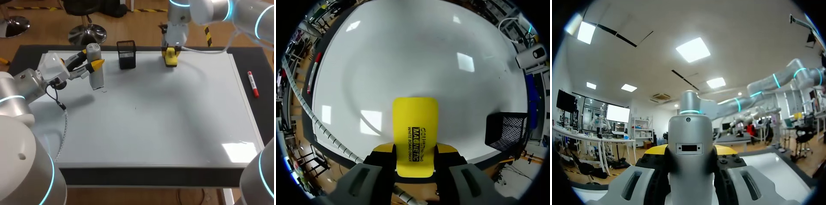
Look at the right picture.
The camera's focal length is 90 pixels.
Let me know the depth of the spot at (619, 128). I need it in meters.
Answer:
around 1.687 m
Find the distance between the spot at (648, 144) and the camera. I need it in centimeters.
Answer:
around 394.3 cm
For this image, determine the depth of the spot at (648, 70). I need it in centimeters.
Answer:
around 251.5 cm
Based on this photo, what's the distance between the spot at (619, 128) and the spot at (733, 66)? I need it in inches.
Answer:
around 138.2 in
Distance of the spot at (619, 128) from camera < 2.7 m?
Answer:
yes
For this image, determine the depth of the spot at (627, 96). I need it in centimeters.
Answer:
around 406.1 cm
